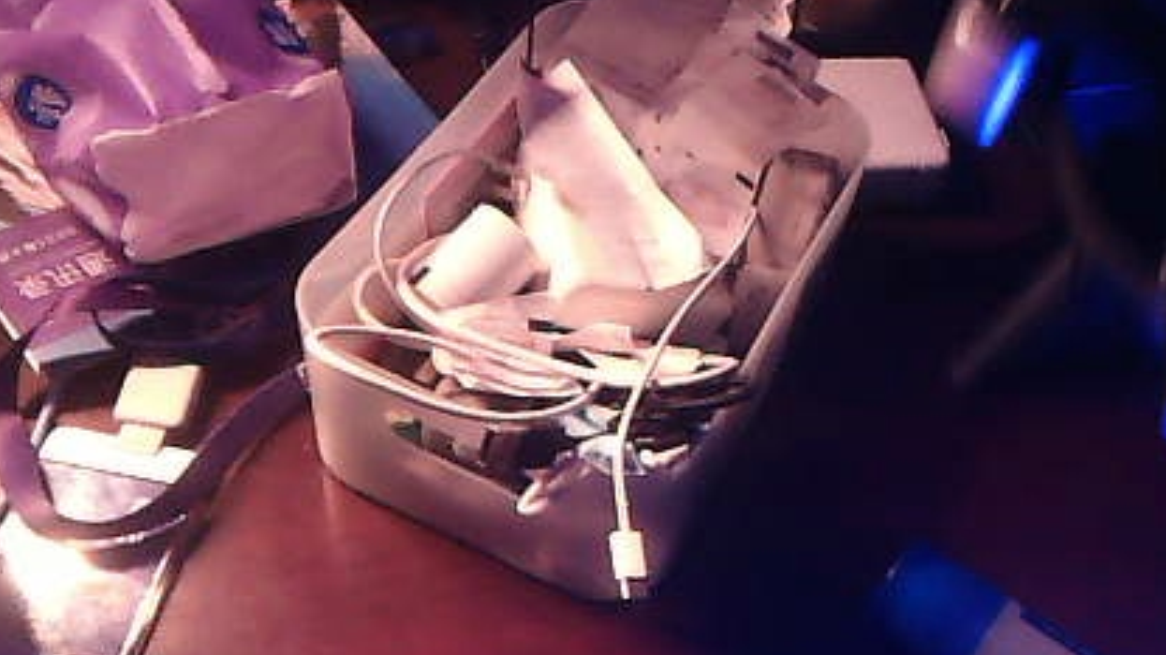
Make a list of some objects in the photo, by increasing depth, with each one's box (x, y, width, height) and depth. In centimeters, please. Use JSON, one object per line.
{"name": "white charging cable", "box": [607, 205, 152, 397], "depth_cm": 38.4}
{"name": "white charging cable", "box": [306, 323, 295, 101], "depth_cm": 42.4}
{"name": "white plastic storage basket", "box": [295, 3, 573, 596], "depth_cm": 44.8}
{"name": "white cylinder", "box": [410, 205, 127, 104], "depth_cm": 47.6}

